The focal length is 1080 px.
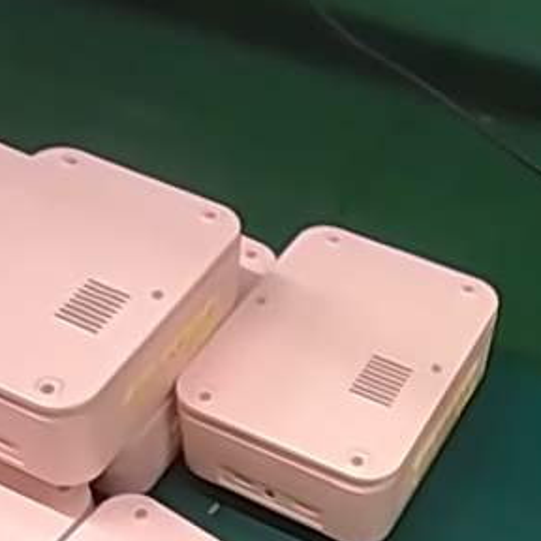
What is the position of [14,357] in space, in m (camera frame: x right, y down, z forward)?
(-0.088, 0.031, 0.378)

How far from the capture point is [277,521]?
446 mm

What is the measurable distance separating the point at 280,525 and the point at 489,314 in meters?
0.127

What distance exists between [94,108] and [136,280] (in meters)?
0.778

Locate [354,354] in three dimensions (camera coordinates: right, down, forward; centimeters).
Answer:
(3.4, 3.4, 44.3)

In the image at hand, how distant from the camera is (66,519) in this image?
16.37 inches

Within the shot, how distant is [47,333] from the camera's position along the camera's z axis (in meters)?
0.387

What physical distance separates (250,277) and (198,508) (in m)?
0.103

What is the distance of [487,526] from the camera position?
0.447m

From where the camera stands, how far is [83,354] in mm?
382

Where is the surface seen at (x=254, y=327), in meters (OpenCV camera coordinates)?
(-0.007, 0.024, 0.456)

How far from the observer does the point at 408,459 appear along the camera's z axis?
41.1 centimetres

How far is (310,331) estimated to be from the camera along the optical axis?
45.5 centimetres

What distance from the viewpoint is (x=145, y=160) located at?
47.43 inches

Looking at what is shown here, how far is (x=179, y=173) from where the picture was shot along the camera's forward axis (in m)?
1.230

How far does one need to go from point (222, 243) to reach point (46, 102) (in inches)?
28.51

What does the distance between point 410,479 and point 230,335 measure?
0.096 m
